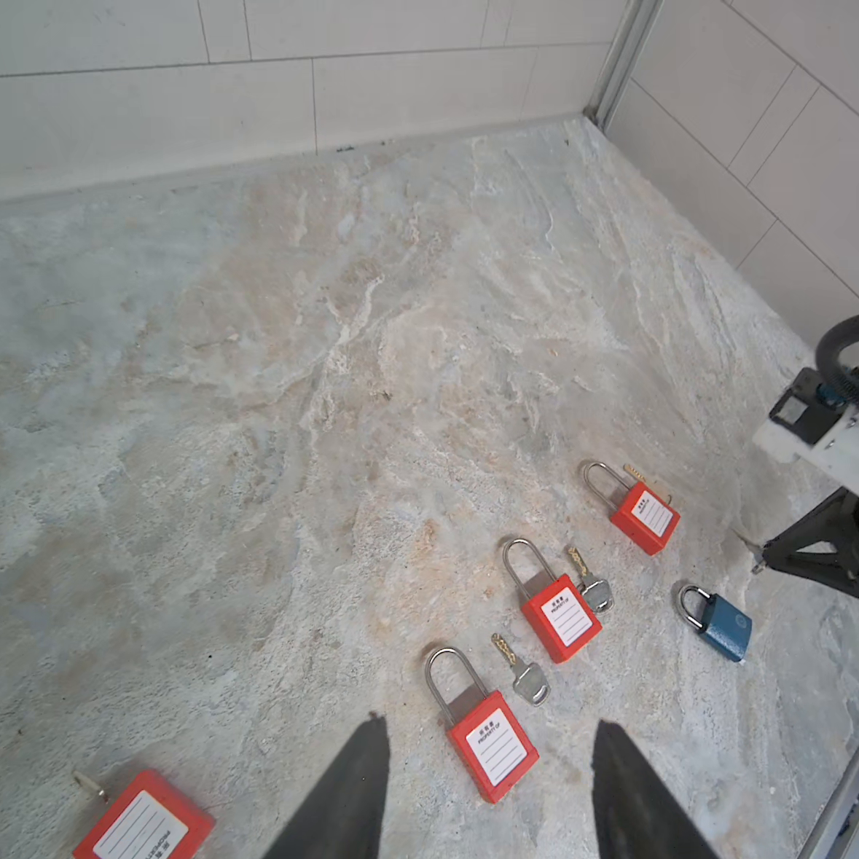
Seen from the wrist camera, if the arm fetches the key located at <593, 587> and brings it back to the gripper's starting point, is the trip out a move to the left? no
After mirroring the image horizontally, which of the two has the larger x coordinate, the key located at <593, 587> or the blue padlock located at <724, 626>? the key
